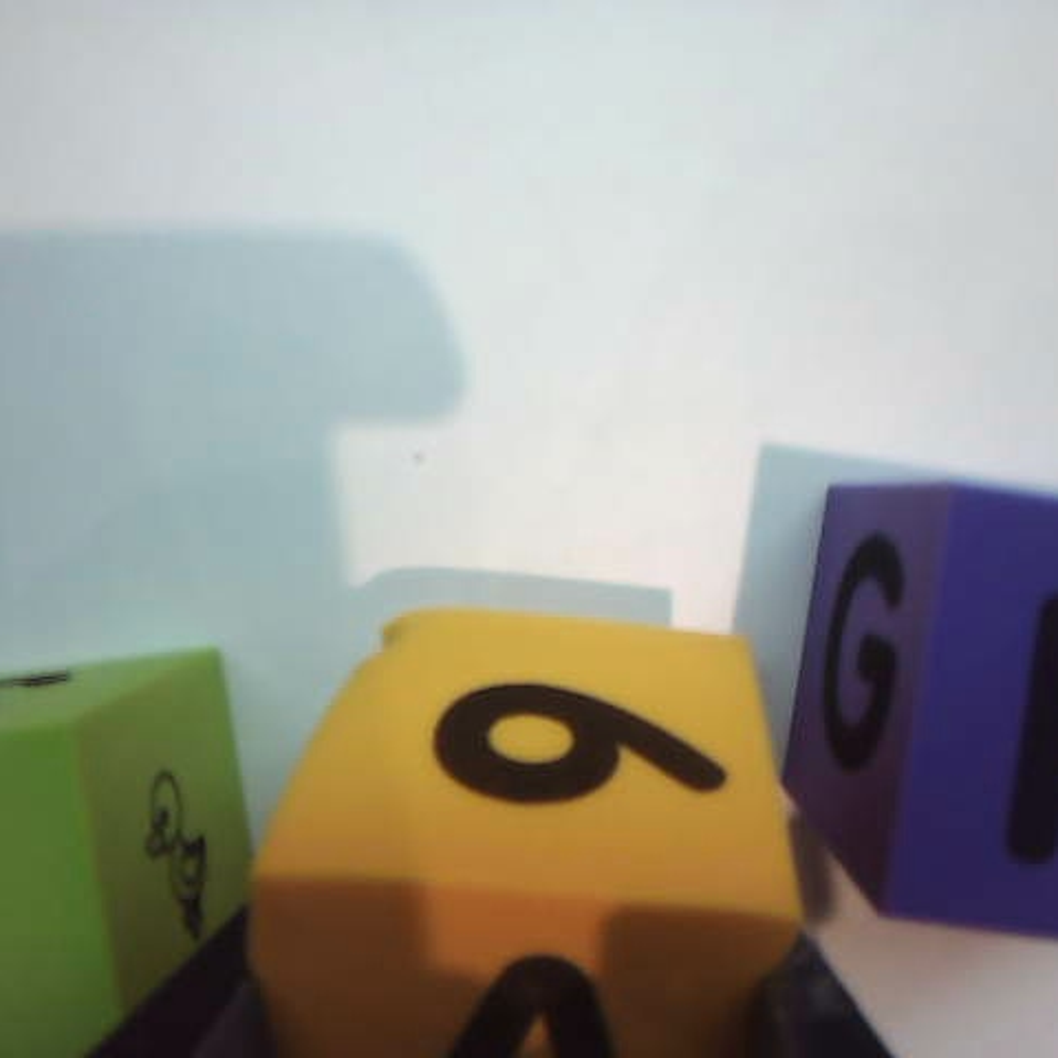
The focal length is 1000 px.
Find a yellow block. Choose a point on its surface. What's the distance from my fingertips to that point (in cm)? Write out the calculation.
Where the fingertips would meet: pixel (516, 932), depth ≈ 9.5 cm
Yellow block: pixel (519, 787), depth ≈ 9.6 cm
Ahead = object depth - fingertip depth = 9.6 - 9.5 = 0.1 cm
Right of the fingertips ≈ 0.0 cm
Down from the fingertips ≈ -1.3 cm
Straight-line distance = √(ahead² + right² + down²) = √(0.1² + 0.0² + (-1.3)²) = 1.3 cm
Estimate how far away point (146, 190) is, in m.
0.15
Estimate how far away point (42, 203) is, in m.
0.15
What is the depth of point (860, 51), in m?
0.16
